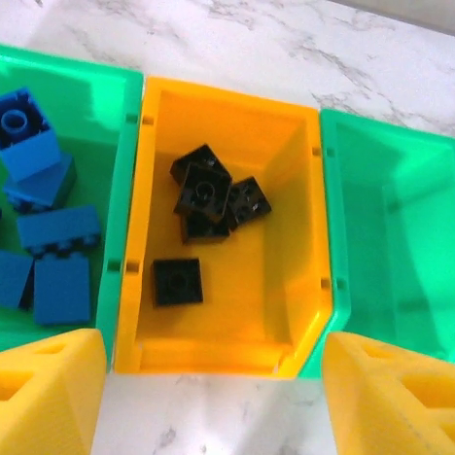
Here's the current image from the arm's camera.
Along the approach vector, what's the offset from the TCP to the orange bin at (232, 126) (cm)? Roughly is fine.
20 cm
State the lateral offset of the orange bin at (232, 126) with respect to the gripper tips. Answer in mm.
right: 11 mm
